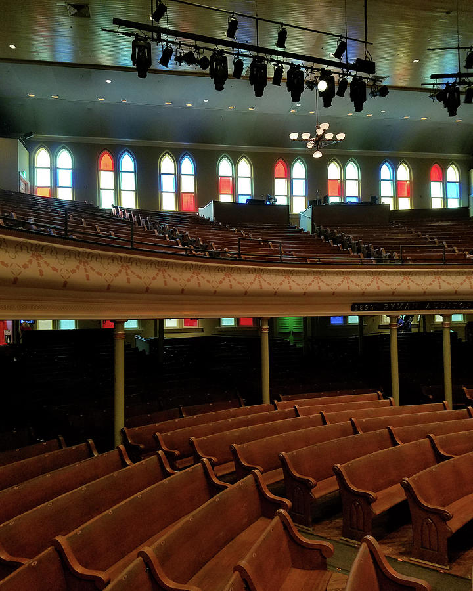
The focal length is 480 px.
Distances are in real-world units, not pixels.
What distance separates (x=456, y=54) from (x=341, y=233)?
225 inches

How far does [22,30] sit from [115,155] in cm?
744

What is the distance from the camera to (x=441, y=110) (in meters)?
18.2

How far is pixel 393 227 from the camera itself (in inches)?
639

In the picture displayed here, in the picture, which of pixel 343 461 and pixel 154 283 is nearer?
pixel 343 461

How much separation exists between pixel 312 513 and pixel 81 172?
16.6 metres

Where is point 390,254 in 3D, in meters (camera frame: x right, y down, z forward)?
(3.70, -0.99, 11.59)

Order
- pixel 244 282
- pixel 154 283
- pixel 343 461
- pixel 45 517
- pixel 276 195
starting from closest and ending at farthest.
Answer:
pixel 45 517
pixel 343 461
pixel 154 283
pixel 244 282
pixel 276 195

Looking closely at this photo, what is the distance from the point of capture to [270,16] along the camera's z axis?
36.7ft

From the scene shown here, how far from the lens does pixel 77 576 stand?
8.87ft

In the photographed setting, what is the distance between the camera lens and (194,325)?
18406 mm

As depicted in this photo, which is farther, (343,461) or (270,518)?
(343,461)

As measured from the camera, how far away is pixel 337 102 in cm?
1712

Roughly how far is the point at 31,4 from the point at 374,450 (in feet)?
37.0

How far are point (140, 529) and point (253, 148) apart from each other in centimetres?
1844

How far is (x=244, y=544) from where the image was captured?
354 centimetres

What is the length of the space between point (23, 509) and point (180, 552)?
4.95 feet

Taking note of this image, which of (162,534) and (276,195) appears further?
(276,195)

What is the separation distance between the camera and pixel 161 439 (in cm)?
567

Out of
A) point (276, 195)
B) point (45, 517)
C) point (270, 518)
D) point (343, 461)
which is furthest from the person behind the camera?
point (276, 195)

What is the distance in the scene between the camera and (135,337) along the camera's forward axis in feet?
56.2

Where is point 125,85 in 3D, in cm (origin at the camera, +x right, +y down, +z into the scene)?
(-356, -672, 1540)

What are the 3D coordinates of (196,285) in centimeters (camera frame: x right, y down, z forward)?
(-66, -17, 789)
